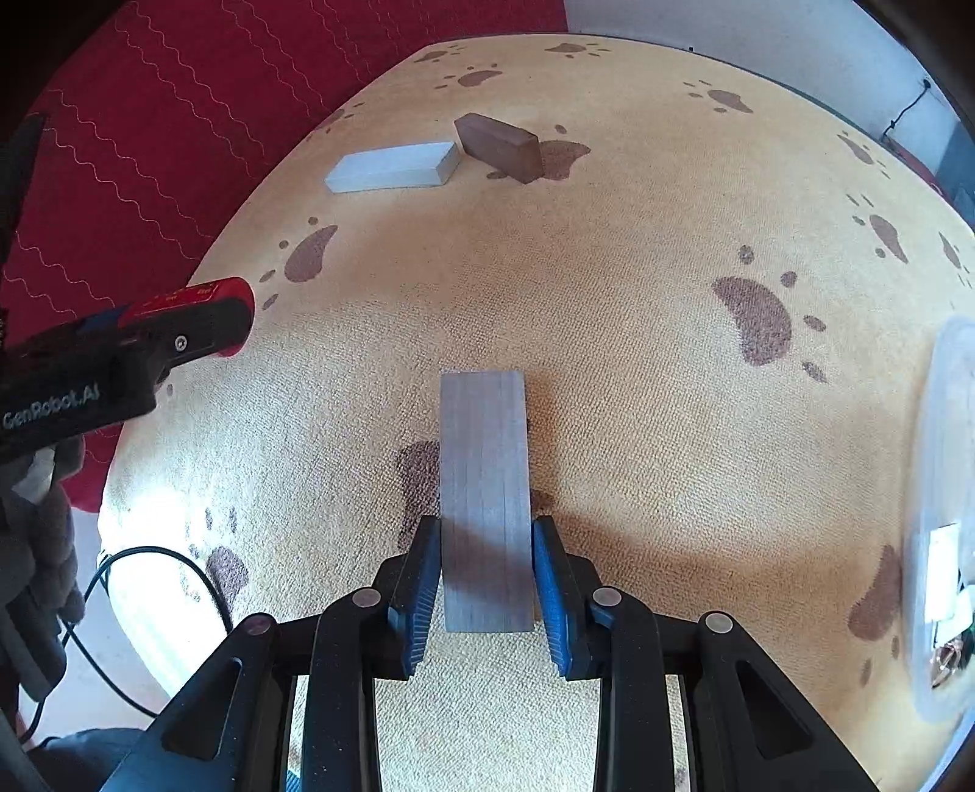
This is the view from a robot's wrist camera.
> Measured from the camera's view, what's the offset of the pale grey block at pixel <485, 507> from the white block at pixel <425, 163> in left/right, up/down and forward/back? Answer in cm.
3.6 cm right; 17.7 cm down; 5.4 cm back
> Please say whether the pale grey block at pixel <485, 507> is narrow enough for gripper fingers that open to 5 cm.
Yes
